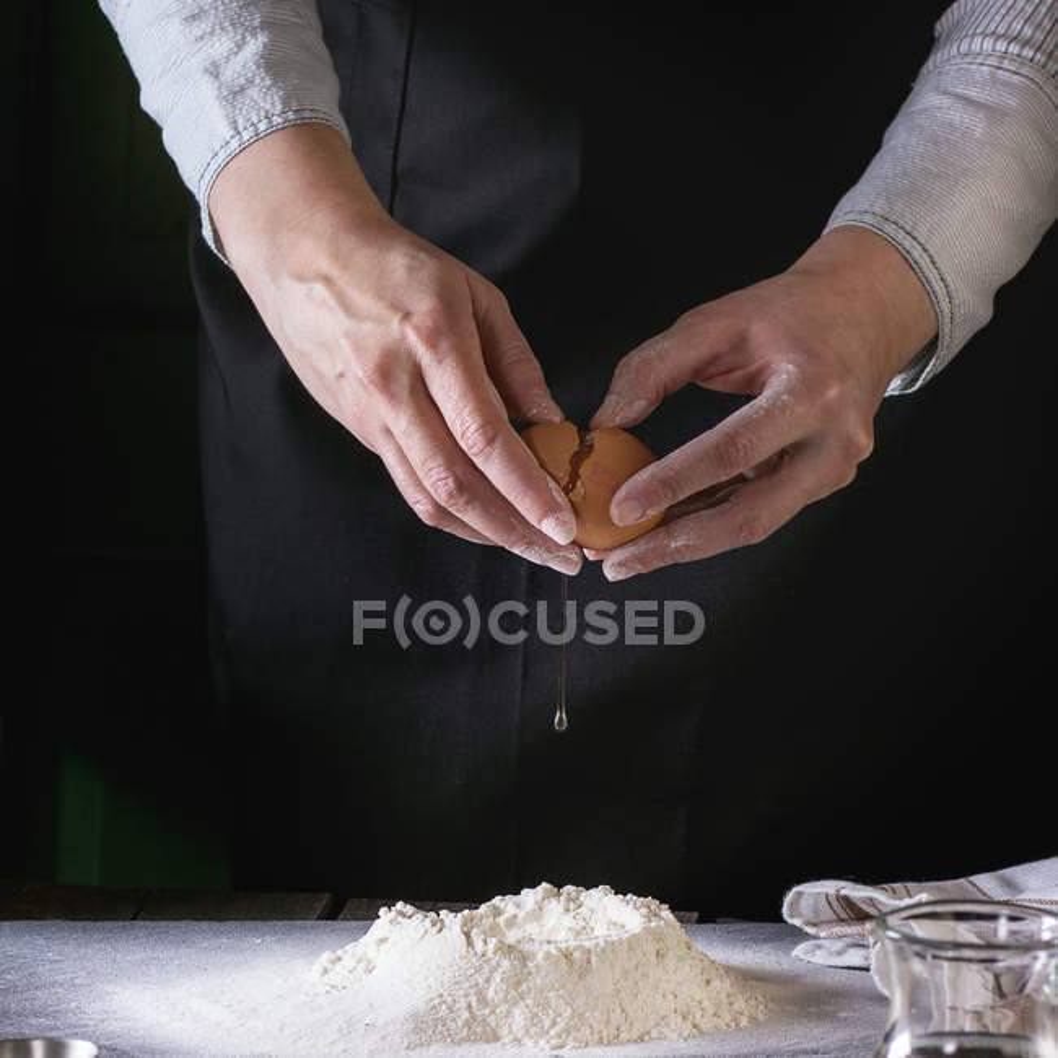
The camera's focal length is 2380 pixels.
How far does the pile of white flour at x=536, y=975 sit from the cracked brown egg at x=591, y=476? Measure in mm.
177 millimetres or so.
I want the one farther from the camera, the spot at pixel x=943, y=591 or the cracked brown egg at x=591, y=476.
I'd go with the spot at pixel x=943, y=591.
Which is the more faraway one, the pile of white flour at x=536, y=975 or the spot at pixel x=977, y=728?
The spot at pixel x=977, y=728 sits farther back.
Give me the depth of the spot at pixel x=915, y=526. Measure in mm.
About 1086 millimetres.
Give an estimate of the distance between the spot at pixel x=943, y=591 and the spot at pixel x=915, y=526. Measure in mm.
Approximately 37 millimetres.
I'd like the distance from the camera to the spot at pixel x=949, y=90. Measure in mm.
910 millimetres, roughly.
